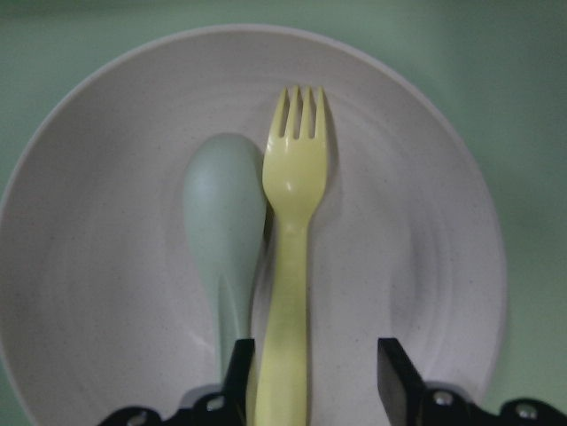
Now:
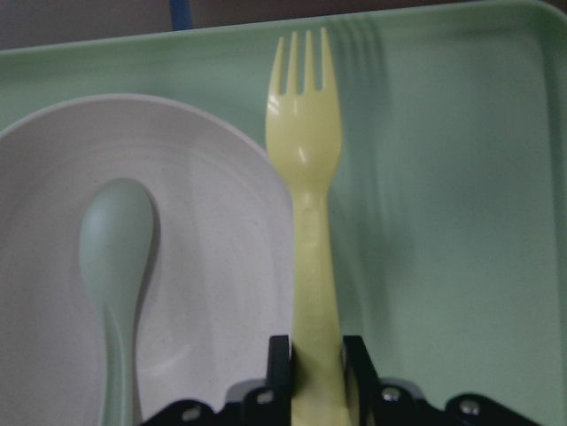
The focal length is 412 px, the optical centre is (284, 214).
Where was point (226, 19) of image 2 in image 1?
out of view
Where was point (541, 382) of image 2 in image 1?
out of view
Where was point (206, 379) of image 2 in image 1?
[320, 371]
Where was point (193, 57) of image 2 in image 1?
out of view
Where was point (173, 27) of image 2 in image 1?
out of view
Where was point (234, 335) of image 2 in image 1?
[354, 319]
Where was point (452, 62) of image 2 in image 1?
out of view
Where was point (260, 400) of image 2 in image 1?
on the gripper
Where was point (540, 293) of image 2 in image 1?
out of view
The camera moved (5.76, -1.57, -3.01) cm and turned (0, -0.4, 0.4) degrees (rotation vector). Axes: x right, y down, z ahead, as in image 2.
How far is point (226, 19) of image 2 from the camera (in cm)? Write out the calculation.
Match in image 1: out of view, so can't triangulate
Estimated depth ~ 20.9 cm
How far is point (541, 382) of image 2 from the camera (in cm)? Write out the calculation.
Match in image 1: out of view, so can't triangulate
Estimated depth ~ 20.5 cm
